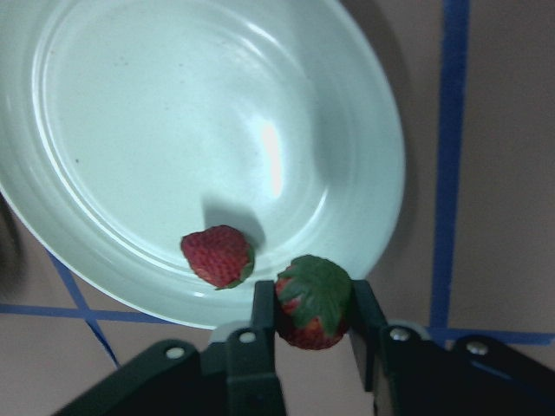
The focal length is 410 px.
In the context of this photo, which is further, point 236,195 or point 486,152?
point 236,195

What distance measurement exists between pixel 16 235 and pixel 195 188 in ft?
0.472

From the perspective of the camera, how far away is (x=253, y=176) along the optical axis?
0.197 m

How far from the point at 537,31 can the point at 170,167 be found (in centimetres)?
16.7

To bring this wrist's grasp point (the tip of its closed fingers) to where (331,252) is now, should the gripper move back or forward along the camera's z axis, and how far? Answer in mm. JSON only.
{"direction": "forward", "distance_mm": 39}

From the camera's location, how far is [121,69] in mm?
181

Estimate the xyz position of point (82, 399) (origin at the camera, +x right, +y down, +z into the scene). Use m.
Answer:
(-0.044, 0.042, 0.087)

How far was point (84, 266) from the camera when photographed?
0.758 feet

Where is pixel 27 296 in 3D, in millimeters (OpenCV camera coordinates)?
(-189, 67, 297)

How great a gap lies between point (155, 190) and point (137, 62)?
65mm

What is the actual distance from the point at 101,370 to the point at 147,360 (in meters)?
0.276

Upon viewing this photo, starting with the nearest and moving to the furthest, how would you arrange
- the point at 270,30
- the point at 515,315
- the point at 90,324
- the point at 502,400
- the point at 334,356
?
the point at 502,400 < the point at 270,30 < the point at 515,315 < the point at 334,356 < the point at 90,324

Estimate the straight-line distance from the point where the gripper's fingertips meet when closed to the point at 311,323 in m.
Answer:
0.025

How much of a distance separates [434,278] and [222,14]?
16.4 cm

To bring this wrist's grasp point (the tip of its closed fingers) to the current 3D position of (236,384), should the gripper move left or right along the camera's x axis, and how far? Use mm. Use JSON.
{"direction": "left", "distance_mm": 21}

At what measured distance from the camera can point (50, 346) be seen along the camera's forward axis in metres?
0.328

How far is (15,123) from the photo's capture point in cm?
19.9

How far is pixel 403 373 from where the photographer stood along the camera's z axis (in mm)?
89

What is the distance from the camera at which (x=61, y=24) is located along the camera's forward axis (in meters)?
0.173

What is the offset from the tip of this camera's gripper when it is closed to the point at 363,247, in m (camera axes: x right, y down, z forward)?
(0.025, -0.020, 0.027)

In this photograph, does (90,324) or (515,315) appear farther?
(90,324)

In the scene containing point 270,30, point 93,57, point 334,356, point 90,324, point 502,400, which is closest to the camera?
point 502,400

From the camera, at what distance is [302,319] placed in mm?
135

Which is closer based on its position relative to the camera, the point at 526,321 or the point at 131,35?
the point at 131,35

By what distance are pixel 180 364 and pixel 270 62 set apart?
11.8 centimetres

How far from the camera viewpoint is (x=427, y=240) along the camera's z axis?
204 mm

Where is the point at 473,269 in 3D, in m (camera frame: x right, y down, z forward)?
(0.097, 0.033, 0.208)
